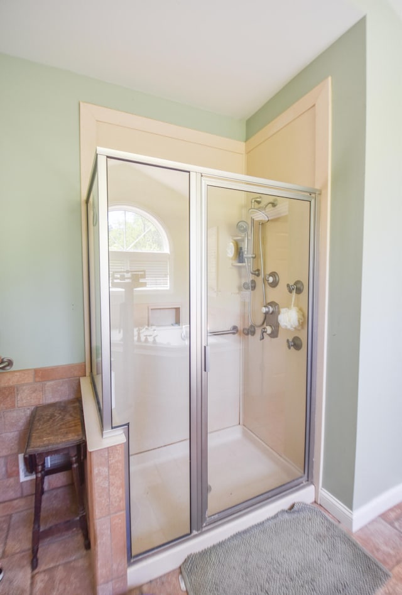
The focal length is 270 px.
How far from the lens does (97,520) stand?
1110 millimetres

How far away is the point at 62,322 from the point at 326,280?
1643 millimetres

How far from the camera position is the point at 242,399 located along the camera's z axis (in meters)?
2.35

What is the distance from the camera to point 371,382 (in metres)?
1.52

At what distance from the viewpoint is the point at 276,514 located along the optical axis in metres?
1.60

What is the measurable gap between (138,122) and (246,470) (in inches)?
101

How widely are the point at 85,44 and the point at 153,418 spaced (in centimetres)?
235

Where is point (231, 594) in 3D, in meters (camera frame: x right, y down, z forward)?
(0.13, 1.30, 1.20)

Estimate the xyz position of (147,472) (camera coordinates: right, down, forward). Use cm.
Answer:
(-35, 115, 180)

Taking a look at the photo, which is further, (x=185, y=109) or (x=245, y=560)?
(x=185, y=109)

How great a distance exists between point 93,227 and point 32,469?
124cm

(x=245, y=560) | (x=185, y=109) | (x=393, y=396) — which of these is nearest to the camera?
(x=245, y=560)

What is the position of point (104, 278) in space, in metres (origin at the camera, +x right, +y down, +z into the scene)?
(-0.41, -0.08, 1.17)

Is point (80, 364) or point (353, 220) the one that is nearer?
point (353, 220)

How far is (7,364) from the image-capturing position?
1588 mm

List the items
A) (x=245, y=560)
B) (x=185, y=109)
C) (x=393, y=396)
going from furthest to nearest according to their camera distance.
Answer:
1. (x=185, y=109)
2. (x=393, y=396)
3. (x=245, y=560)

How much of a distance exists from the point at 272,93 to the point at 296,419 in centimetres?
229

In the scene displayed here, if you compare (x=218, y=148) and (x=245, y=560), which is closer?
(x=245, y=560)

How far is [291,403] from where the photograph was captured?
193 cm

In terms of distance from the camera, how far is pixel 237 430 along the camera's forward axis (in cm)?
229

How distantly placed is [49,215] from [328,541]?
7.90ft

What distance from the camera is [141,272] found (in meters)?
1.98

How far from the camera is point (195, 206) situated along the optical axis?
1.35 meters
